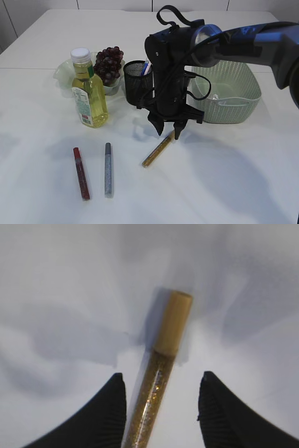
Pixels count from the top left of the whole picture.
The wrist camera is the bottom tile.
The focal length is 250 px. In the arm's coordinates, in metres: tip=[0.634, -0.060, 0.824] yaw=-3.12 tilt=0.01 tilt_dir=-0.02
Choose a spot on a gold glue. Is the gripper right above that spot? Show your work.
Gold glue: pixel (158, 388)
Spot straight below the gripper: (160, 361)
Error right in the picture ≈ -0.001 m
Error up in the picture ≈ -0.017 m
Picture right, in the arm's axes = (cos(yaw), sin(yaw)) = (cos(-3.12), sin(-3.12)) = (-1.000, -0.022)
Picture up, in the arm's axes = (-sin(yaw), cos(yaw)) = (0.022, -1.000)
Move = error right * picture right + error up * picture up = -0.001 * (-1.000, -0.022) + (-0.017) * (0.022, -1.000) = (0.001, 0.017) m
Target = tip + move = (0.634, -0.060) + (0.001, 0.017) = (0.635, -0.043) m
Distance to move = sqrt(0.001^2 + 0.017^2) = 0.017 m
Lined up (within 0.02 m)? 0.017 < 0.02, so yes
